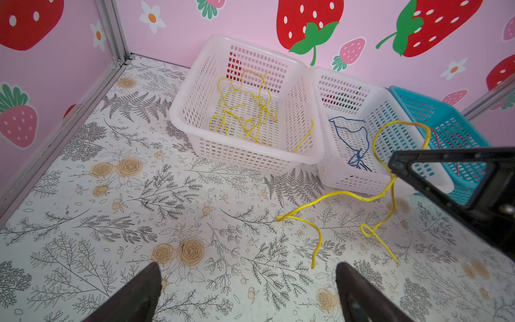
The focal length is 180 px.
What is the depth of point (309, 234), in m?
0.340
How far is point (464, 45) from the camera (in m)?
0.516
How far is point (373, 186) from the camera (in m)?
0.372
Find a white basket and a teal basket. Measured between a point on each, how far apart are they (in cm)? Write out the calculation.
White basket: pixel (228, 56), depth ≈ 49.4 cm
Teal basket: pixel (428, 111), depth ≈ 61.9 cm
Difference across the image ≈ 68.1 cm
Depth difference = 61.9 - 49.4 = 12.5 cm
Distance = √(difference across the image² + depth difference²) = √(68.1² + 12.5²) = 69.2 cm
